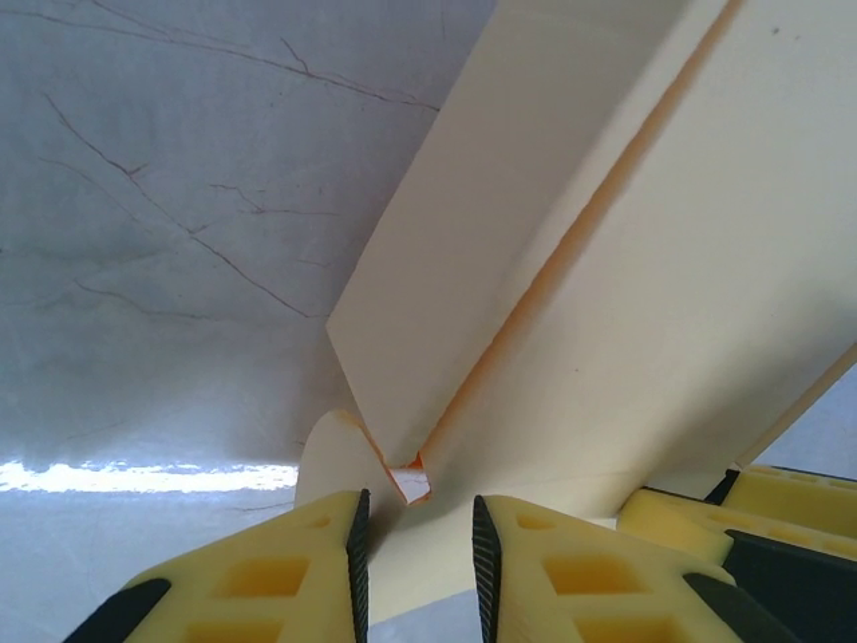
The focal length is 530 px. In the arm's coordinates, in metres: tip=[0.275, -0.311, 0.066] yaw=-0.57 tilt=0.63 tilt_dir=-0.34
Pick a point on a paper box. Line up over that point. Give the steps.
Paper box: at (670, 269)
Going straight down, the gripper lands at: (415, 513)
Gap right in the picture ≈ 0.042 m
Gap up in the picture ≈ 0.042 m
Picture right, in the arm's axes = (cos(yaw), sin(yaw)) = (cos(-0.57), sin(-0.57)) = (0.842, -0.540)
Picture up, in the arm's axes = (-sin(yaw), cos(yaw)) = (0.540, 0.842)
Move = gap right * picture right + gap up * picture up = 0.042 * (0.842, -0.540) + 0.042 * (0.540, 0.842) = (0.058, 0.013) m
Goal = tip + move = (0.275, -0.311) + (0.058, 0.013) = (0.333, -0.298) m
Length of the move = sqrt(0.058^2 + 0.013^2) = 0.059 m
Already lined up (within 0.02 m)? 0.059 >= 0.02, so no
